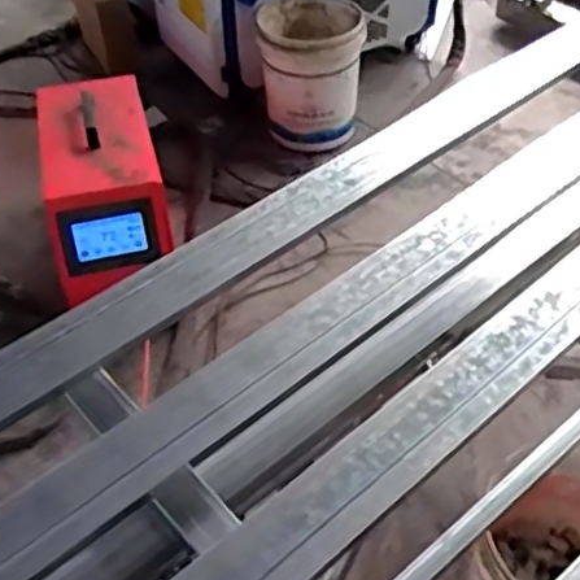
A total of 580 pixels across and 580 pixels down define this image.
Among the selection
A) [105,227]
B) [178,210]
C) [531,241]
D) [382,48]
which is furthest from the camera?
[382,48]

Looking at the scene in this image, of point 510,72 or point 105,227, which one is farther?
point 105,227

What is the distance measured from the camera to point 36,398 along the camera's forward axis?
830 millimetres

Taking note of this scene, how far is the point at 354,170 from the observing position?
1.047 metres

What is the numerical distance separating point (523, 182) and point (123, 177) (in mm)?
1085

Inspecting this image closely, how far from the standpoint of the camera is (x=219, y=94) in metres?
2.556

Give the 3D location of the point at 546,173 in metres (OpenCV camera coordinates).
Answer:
(0.344, -0.157, 1.045)

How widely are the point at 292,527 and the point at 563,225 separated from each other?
0.659m

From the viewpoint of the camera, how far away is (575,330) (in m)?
0.860

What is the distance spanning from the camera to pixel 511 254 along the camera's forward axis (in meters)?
1.112

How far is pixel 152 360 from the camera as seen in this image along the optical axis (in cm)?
193.0

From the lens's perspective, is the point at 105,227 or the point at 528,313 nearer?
the point at 528,313

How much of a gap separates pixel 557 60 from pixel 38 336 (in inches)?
34.53

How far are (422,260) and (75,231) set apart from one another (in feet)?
3.630

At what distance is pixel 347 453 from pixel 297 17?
74.43 inches

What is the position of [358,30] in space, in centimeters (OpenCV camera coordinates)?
(19.6, -73.4, 221.1)

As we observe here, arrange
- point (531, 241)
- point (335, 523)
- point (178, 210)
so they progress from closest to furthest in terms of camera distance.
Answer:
1. point (335, 523)
2. point (531, 241)
3. point (178, 210)

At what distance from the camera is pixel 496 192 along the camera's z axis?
3.273 ft

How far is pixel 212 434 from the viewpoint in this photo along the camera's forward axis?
0.793m

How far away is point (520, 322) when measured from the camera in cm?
86.6

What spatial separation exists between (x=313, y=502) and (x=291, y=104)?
1729 mm

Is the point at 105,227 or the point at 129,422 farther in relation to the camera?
the point at 105,227

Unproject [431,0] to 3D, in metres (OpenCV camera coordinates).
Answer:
(0.489, -0.998, 2.685)
